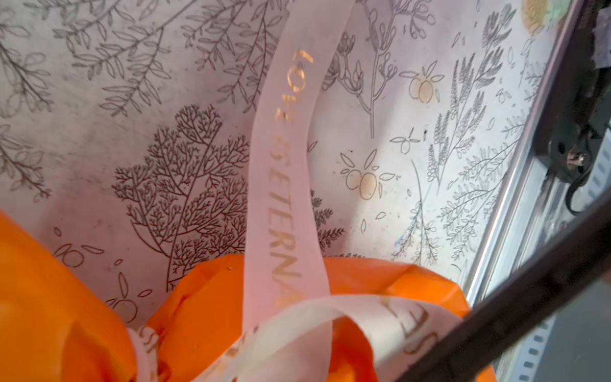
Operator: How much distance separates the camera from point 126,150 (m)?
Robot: 0.120 m
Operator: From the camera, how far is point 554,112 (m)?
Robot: 0.242 m
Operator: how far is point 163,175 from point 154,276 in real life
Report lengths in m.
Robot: 0.036 m
